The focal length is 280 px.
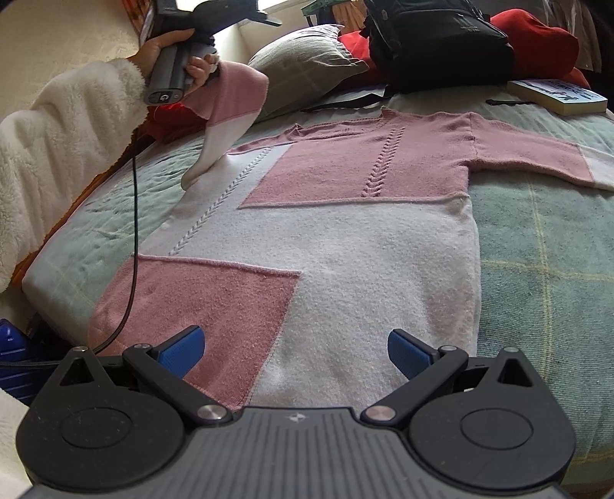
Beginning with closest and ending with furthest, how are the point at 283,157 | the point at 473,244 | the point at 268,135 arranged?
the point at 473,244, the point at 283,157, the point at 268,135

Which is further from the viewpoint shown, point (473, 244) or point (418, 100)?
point (418, 100)

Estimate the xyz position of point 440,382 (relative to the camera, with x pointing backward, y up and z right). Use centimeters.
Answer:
(-6.7, -3.3, 4.0)

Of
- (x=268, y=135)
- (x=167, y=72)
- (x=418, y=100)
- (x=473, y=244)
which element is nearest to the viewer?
(x=473, y=244)

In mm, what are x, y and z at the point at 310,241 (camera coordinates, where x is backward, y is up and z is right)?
(-277, 21, 13)

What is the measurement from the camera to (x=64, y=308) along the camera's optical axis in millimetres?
403

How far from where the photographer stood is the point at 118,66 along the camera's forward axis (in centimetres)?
20.5

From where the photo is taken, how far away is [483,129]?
30.9cm

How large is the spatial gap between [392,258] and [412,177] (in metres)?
0.120

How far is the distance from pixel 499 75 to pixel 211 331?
2.516 ft

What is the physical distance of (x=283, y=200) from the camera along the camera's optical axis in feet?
1.125

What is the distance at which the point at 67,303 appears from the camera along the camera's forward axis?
0.407 m

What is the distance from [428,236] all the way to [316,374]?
14.3 centimetres

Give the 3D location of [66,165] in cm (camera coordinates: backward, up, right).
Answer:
(-19.7, 9.5, -22.4)

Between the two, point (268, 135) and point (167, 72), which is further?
point (268, 135)

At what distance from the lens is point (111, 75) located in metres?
0.200

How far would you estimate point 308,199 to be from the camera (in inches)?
12.88

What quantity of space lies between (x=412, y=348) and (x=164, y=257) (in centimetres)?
32.9

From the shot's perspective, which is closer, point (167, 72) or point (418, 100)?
point (167, 72)

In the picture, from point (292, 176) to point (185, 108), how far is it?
839 mm

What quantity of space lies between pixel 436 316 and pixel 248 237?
0.212 m

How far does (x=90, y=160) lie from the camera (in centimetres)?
22.7

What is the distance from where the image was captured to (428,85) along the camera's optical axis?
512 millimetres
